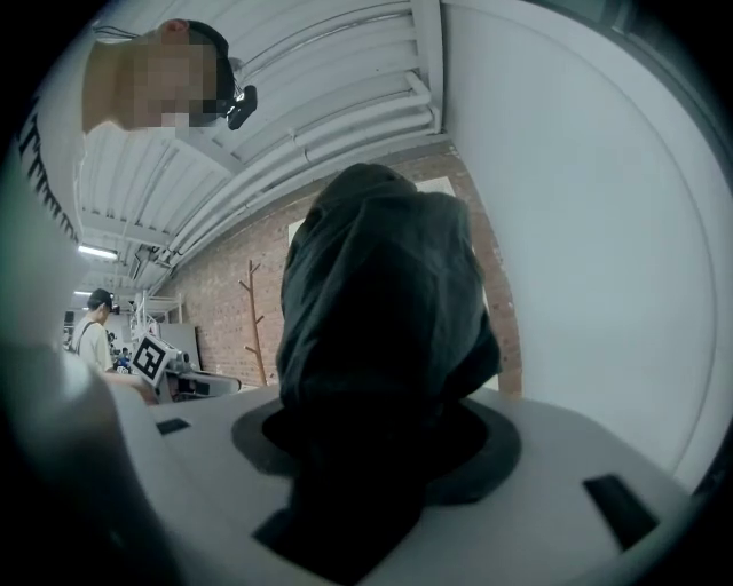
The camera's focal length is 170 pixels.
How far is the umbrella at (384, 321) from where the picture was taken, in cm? 6.6 centimeters
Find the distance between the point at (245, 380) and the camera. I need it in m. 1.417 meters
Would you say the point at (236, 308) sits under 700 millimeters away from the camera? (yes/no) no
